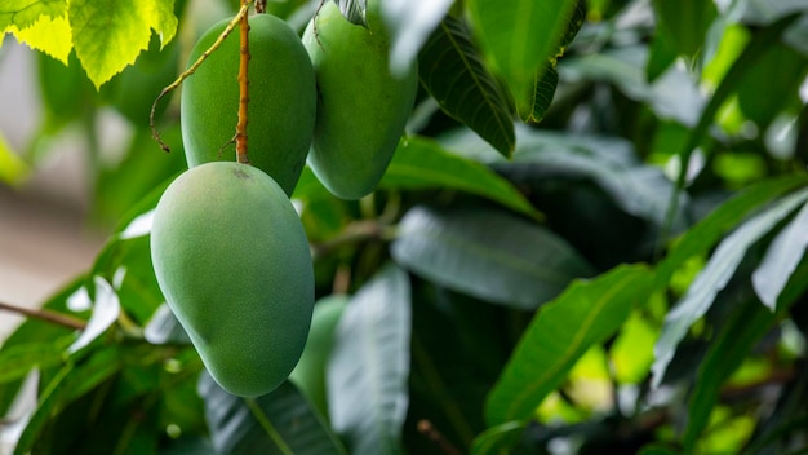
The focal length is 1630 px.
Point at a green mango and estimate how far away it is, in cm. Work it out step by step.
Position in the image: (235, 273)
Edge pixels: (207, 164), (266, 392)
Apparent span = √((266 − 207)² + (392 − 164)²) = 236 px
True span ≈ 12.2 cm
Distance from the camera = focal length × true span / apparent span = 1630 × 12.2 / 236 = 84.3 cm
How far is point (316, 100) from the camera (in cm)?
93.7
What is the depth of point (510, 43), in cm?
74.5
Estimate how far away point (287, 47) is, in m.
0.907
